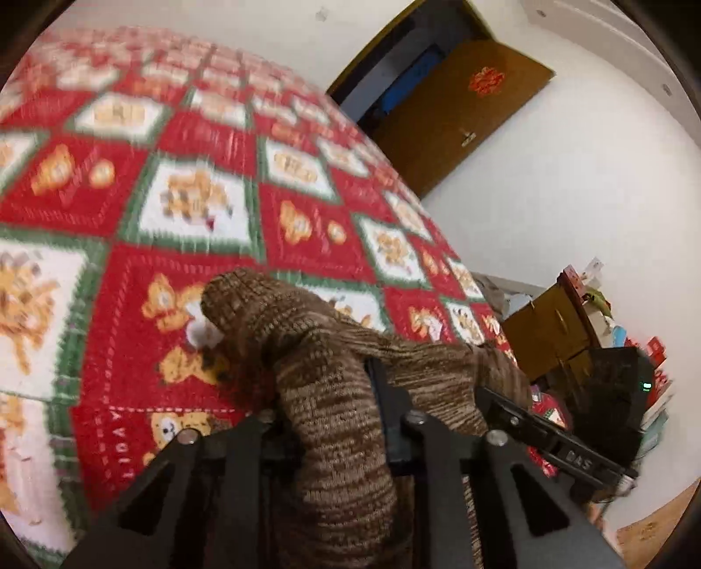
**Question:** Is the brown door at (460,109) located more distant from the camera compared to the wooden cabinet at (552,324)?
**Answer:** yes

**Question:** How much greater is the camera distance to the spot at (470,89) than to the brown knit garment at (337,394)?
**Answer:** about 58 inches

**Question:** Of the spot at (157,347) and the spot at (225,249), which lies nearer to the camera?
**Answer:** the spot at (157,347)

